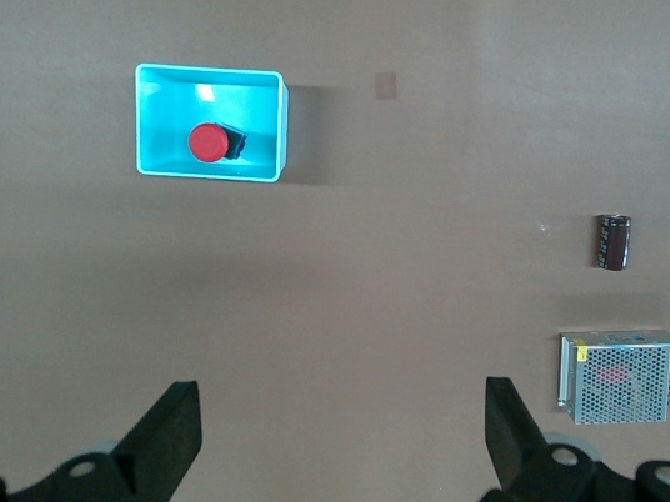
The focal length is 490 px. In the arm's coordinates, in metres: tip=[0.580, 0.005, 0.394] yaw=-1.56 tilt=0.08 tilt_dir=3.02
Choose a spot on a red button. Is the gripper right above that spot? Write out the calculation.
Red button: at (206, 139)
Where the gripper would land: (371, 204)
Error right in the picture ≈ -0.158 m
Error up in the picture ≈ 0.081 m
Picture right, in the arm's axes = (cos(yaw), sin(yaw)) = (cos(-1.56), sin(-1.56)) = (0.011, -1.000)
Picture up, in the arm's axes = (-sin(yaw), cos(yaw)) = (1.000, 0.011)
Move = error right * picture right + error up * picture up = -0.158 * (0.011, -1.000) + 0.081 * (1.000, 0.011) = (0.079, 0.159) m
Target = tip + move = (0.580, 0.005) + (0.079, 0.159) = (0.659, 0.164) m
Length of the move = sqrt(0.079^2 + 0.159^2) = 0.178 m
Lined up (within 0.02 m)? 0.178 >= 0.02, so no
